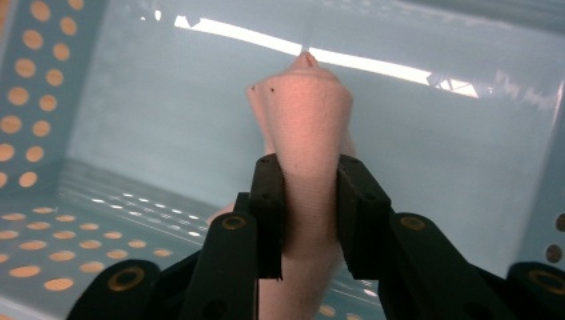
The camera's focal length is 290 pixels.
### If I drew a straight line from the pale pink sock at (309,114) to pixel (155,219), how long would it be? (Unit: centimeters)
Approximately 13.3cm.

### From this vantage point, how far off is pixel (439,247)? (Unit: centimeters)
6.1cm, roughly.

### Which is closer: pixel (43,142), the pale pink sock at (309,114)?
That's the pale pink sock at (309,114).

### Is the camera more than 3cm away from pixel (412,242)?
Yep.

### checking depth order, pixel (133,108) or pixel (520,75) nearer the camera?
Pixel (520,75) is closer.

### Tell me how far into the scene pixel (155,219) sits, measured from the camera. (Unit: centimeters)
About 17.6cm from the camera.

